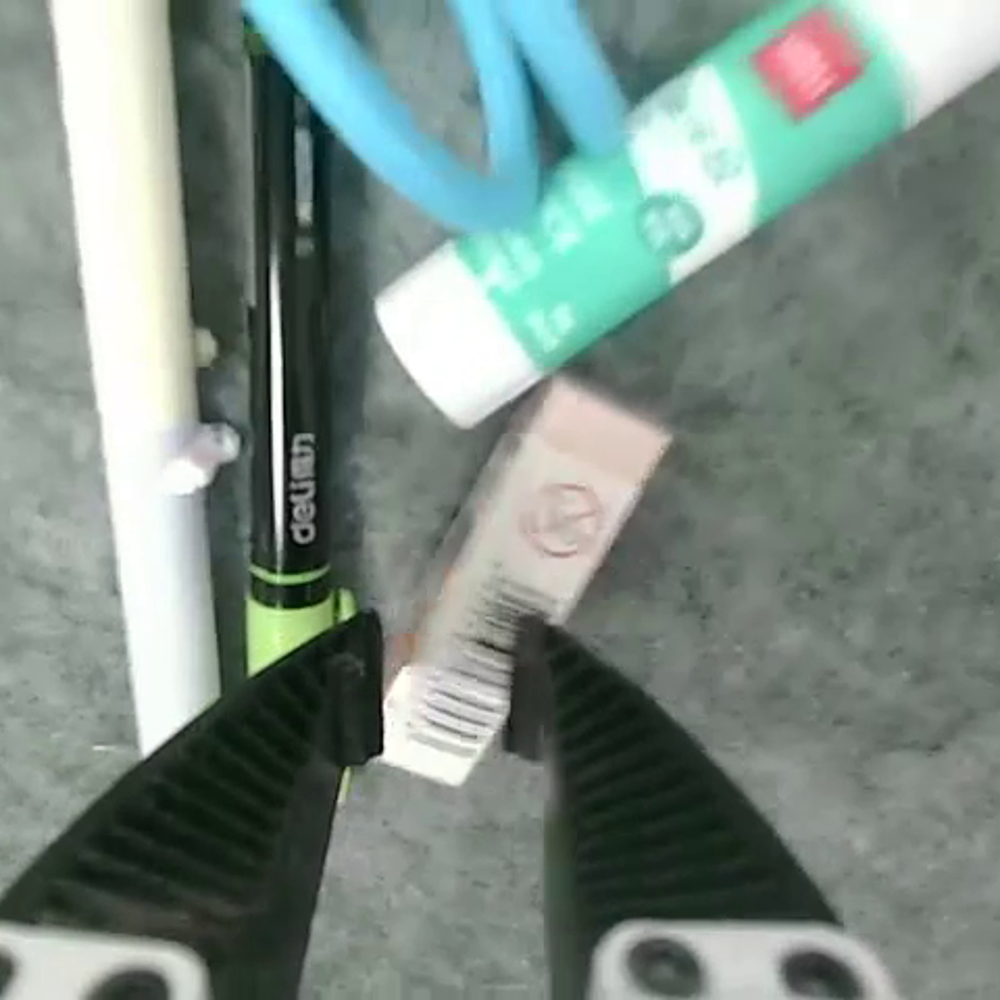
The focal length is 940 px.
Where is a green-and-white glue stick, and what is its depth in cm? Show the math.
Pixel: (694, 176)
Endpoints: (671, 81), (768, 222)
Size in the image = √((768 − 671)² + (222 − 81)²) = 171 px
True size ≈ 2.0 cm
Distance from the camera = focal length × true size / size in the image = 940 × 2.0 / 171 = 11.0 cm
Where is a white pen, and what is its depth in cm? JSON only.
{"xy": [136, 376], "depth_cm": 12.2}
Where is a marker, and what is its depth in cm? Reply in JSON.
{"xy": [288, 417], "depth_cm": 12.5}
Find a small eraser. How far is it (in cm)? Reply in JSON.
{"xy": [538, 532], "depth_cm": 12.1}
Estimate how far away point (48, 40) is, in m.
0.116
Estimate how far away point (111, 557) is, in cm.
13.9
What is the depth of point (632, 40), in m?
0.116
